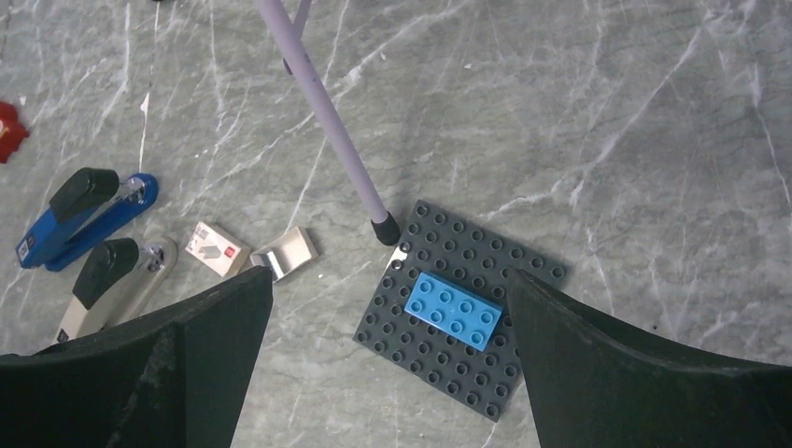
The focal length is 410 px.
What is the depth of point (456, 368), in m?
0.31
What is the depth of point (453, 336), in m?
0.29
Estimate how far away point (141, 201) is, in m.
0.40
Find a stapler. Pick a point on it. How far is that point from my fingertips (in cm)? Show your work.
Where the fingertips would meet: pixel (387, 273), depth ≈ 14.9 cm
Stapler: pixel (91, 196), depth ≈ 35.8 cm
Forward = object depth - fingertip depth = 35.8 - 14.9 = 20.9 cm
Right of the fingertips ≈ -27.2 cm
Down from the fingertips ≈ -4.1 cm
Distance = √(forward² + right² + down²) = √(20.9² + (-27.2)² + (-4.1)²) = 34.5 cm
